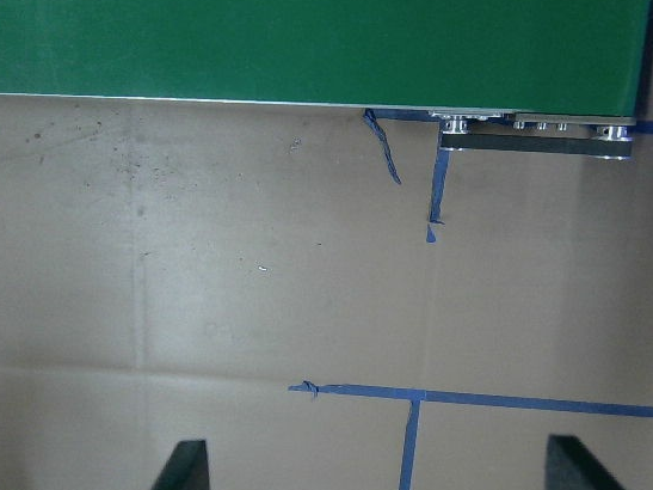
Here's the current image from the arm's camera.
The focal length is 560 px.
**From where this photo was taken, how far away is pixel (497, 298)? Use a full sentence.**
The estimated depth of pixel (497, 298) from the camera is 46.4 centimeters.

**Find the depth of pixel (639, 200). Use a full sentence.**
The camera sees pixel (639, 200) at a depth of 43.9 centimeters.

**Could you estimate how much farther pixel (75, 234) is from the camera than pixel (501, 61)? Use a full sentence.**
The range offset of pixel (75, 234) beyond pixel (501, 61) is 11.7 centimeters.

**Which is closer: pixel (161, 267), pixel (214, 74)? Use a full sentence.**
Checking pixel (161, 267) against pixel (214, 74), the one with less depth is pixel (214, 74).

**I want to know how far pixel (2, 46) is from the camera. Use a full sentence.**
Looking through the camera, pixel (2, 46) is about 37.4 centimeters away.

